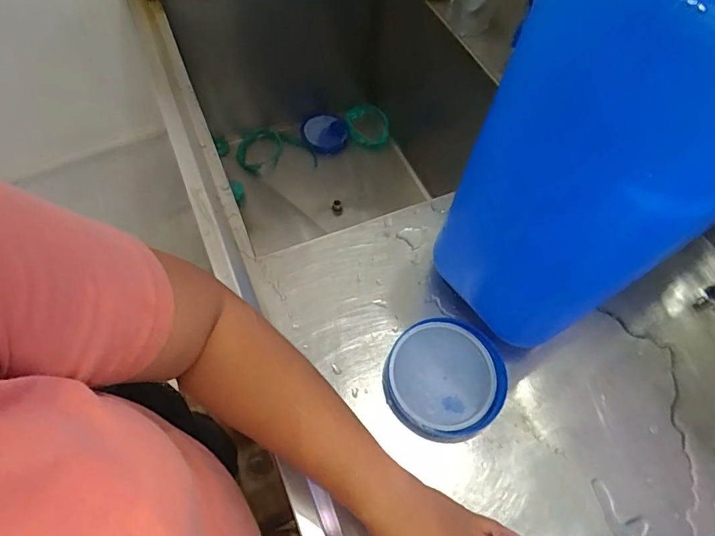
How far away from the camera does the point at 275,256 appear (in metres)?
0.551

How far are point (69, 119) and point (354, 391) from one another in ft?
3.445

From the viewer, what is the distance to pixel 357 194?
41.56 inches

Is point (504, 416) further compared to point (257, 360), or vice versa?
point (504, 416)

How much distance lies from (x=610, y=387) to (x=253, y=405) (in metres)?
0.385

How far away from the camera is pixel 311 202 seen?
105.9 centimetres

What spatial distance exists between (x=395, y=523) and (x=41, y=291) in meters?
0.279

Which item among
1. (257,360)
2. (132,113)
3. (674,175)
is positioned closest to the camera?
(674,175)

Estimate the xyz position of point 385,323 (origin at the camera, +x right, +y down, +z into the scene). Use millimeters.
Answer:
(32, 64, 523)

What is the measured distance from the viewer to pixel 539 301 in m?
0.436

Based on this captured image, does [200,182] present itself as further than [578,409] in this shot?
Yes

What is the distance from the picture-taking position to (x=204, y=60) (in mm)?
942

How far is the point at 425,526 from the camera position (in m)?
0.340

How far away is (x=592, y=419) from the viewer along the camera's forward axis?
0.472m

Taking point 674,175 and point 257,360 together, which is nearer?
point 674,175

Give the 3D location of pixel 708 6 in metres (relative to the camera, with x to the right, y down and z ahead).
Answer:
(0.158, -0.118, 0.204)

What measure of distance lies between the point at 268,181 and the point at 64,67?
504 mm

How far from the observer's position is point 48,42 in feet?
3.235

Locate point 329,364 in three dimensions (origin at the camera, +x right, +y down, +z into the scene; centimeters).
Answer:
(-3.1, 10.5, 49.5)

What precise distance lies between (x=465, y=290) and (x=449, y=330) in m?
0.048

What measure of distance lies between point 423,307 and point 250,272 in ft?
0.699

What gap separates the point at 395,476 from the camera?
350 millimetres

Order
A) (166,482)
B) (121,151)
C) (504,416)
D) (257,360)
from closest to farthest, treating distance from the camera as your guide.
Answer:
(166,482)
(257,360)
(504,416)
(121,151)
